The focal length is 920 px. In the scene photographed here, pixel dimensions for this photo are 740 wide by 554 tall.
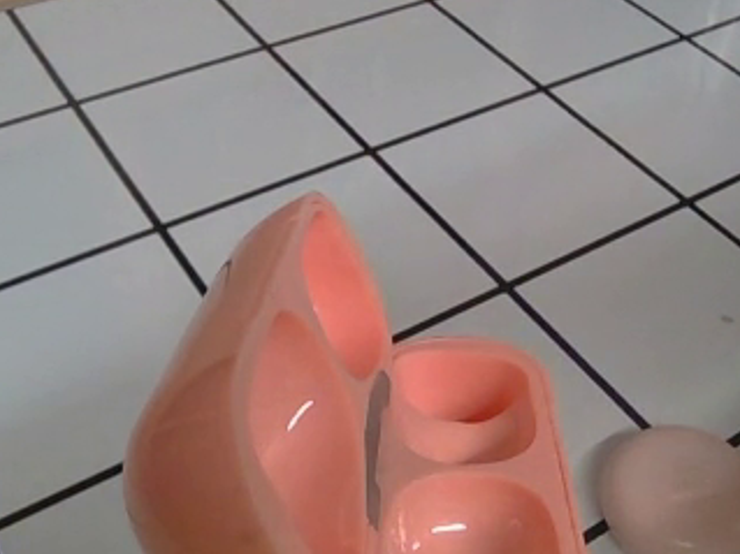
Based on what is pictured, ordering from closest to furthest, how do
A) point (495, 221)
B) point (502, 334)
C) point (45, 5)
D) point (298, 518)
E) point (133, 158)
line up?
point (298, 518), point (502, 334), point (495, 221), point (133, 158), point (45, 5)

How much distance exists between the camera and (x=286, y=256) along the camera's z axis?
8.7cm

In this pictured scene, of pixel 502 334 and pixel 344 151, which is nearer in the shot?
pixel 502 334

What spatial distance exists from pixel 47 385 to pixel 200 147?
5.49 inches

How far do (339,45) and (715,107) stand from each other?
0.628ft

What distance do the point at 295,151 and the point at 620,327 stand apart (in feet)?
0.540

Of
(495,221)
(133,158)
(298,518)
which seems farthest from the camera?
(133,158)

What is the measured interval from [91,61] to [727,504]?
0.358 metres

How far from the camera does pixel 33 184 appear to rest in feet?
1.299

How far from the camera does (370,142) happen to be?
420 millimetres

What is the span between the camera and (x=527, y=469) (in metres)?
0.086

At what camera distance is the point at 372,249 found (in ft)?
1.213

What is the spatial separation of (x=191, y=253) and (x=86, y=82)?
5.34 inches

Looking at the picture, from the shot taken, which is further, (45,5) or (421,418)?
(45,5)

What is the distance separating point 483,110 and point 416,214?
84 millimetres

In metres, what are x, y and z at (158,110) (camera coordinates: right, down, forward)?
(-0.097, -0.077, 0.435)

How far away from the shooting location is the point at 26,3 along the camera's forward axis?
506 mm

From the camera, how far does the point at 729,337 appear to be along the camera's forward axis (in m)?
0.336

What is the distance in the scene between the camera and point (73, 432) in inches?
12.07

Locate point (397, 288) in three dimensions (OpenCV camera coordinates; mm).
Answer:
(11, 5, 354)

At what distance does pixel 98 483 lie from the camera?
29.3 cm

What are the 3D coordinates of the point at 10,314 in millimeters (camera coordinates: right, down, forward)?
(-131, 14, 344)

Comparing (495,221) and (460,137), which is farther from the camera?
(460,137)
